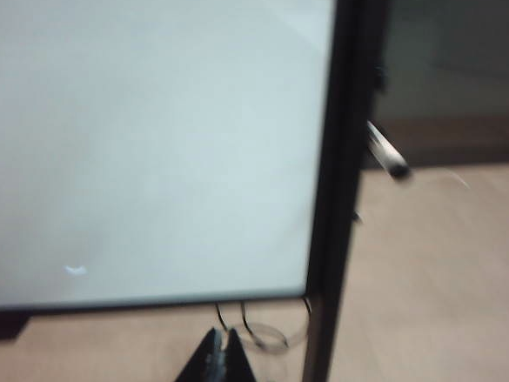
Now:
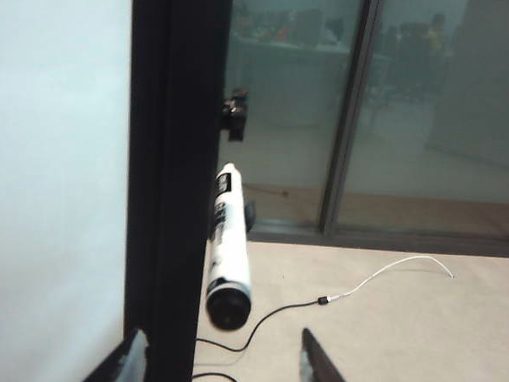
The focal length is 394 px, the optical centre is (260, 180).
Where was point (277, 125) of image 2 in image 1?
hidden
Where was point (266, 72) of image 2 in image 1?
hidden
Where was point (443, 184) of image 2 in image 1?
[453, 103]
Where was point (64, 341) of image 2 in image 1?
[279, 219]
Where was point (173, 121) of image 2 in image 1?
[354, 90]
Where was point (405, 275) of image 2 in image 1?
[423, 191]
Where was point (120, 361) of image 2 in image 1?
on the gripper
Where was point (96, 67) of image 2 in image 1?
[308, 67]
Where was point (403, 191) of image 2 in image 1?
[416, 115]
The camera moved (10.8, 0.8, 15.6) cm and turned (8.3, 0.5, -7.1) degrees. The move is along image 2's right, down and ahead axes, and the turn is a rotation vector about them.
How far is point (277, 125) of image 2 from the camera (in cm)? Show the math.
Match in image 1: hidden, so can't triangulate
Depth ≈ 157.0 cm
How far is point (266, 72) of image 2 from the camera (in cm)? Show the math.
Match in image 1: hidden, so can't triangulate
Depth ≈ 148.1 cm
